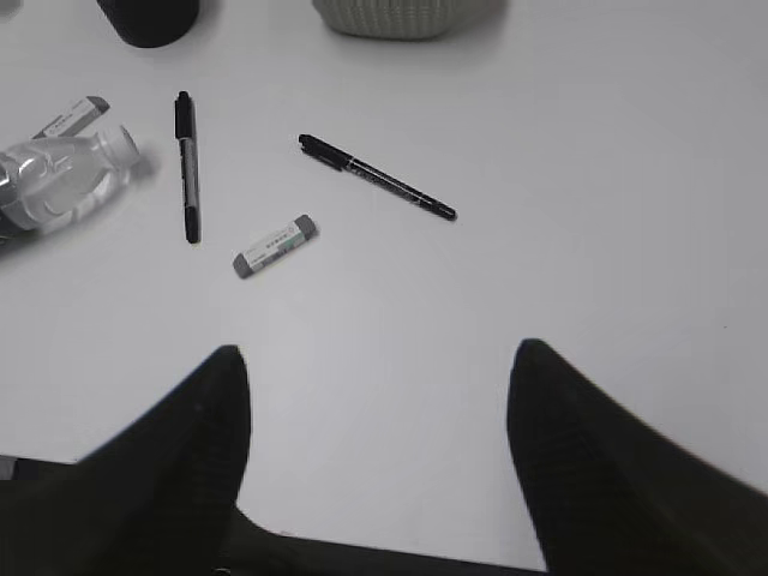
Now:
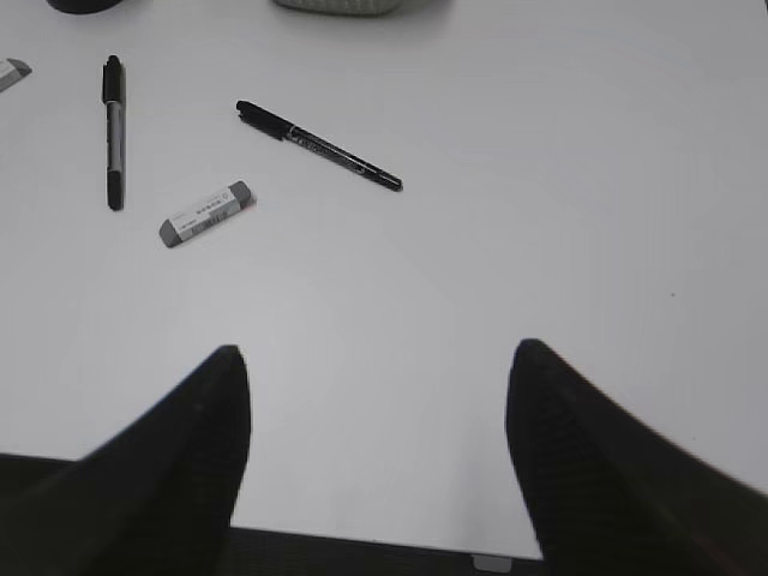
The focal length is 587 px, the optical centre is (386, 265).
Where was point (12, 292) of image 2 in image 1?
[107, 322]
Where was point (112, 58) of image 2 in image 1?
[182, 94]
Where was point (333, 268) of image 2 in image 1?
[392, 299]
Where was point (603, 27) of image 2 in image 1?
[659, 42]
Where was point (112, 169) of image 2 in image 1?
[188, 205]
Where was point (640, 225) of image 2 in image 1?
[693, 253]
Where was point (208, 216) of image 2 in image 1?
[276, 250]
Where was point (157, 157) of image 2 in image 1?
[228, 191]
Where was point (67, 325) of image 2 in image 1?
[157, 354]
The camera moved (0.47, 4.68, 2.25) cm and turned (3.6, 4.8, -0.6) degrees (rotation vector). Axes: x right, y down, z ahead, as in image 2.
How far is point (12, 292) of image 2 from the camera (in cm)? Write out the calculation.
Same point in image 1: (107, 322)
Lens distortion: small
With the camera's turn undone = (107, 322) rotated by (-3.6, -4.8, 0.6) degrees = (41, 360)
Shift in y = 360 - 292 = 68 px
Pixels from centre = 360 - 265 = 95 px
Depth = (focal length * move down - pixels from centre * move ahead) / shift = (587 * 4.68 - 95 * 2.25) / 68 = (2747.16 - 213.75) / 68 = 2533.41 / 68 = 37.3 cm
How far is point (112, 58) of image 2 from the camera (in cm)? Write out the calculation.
Same point in image 1: (182, 94)
Lens distortion: small
With the camera's turn undone = (182, 94) rotated by (-3.6, -4.8, 0.6) degrees = (131, 126)
Shift in y = 126 - 58 = 68 px
Pixels from centre = 126 - 265 = -139 px
Depth = (focal length * move down - pixels from centre * move ahead) / shift = (587 * 4.68 - (-139) * 2.25) / 68 = (2747.16 - (-312.75)) / 68 = 3059.91 / 68 = 45.0 cm
